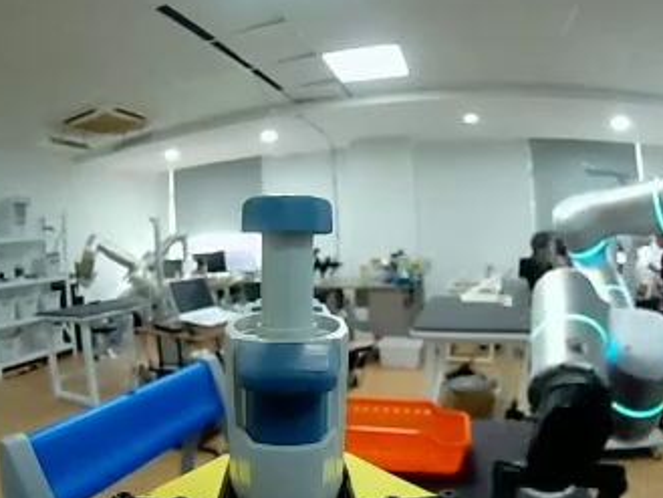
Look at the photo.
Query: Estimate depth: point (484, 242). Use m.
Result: 5.260m
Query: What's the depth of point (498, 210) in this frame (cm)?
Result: 523.6cm
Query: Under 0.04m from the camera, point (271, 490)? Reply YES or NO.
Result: NO
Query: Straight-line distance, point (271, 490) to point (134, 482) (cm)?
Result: 227.7cm
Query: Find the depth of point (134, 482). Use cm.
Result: 177.8cm
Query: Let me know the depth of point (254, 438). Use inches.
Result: 2.7in
